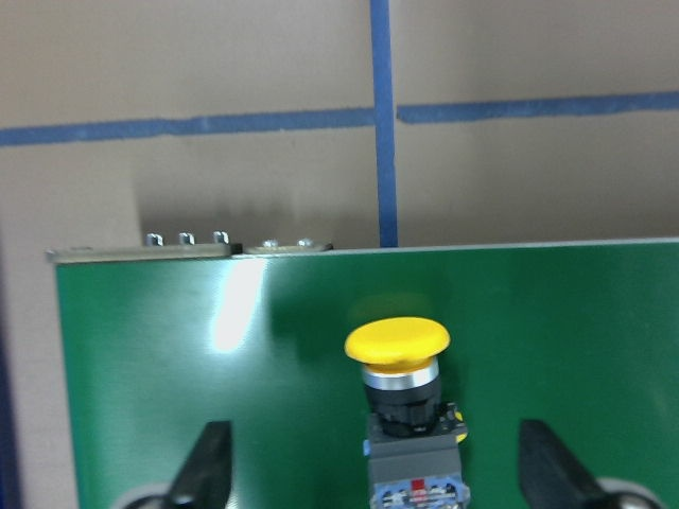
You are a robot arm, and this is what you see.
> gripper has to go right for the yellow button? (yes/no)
Yes
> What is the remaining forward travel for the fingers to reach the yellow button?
0.033 metres
